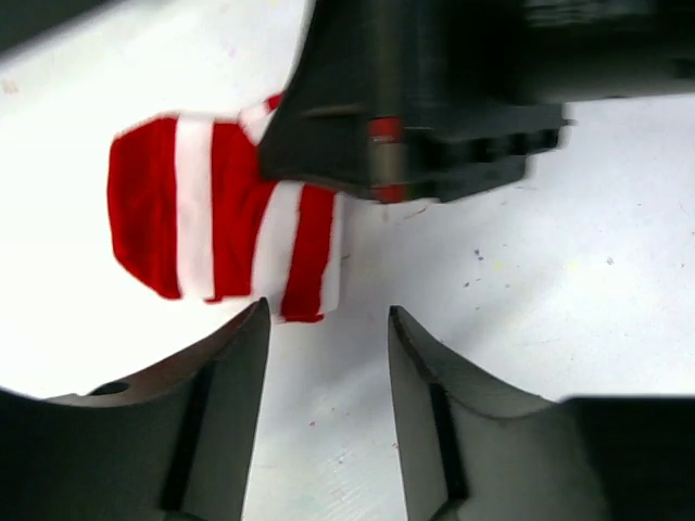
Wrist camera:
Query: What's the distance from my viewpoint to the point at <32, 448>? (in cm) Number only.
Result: 4.3
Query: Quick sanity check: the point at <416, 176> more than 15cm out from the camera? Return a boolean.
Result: False
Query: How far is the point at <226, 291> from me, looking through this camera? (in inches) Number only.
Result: 7.6
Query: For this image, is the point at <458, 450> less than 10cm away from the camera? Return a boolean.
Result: True
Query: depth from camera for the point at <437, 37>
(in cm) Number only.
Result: 8.2
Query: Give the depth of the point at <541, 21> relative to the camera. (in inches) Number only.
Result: 3.1
